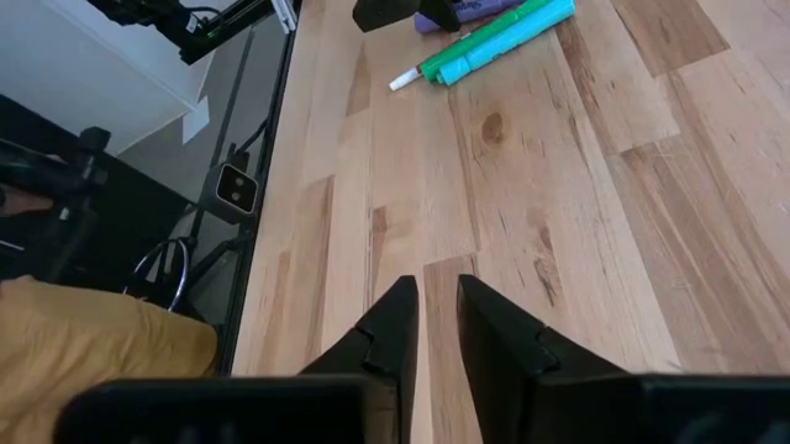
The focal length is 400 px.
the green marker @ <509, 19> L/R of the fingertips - Right
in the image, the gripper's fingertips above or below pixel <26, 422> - Above
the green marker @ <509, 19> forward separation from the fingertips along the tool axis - 28.2 centimetres
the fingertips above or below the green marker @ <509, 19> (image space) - Below
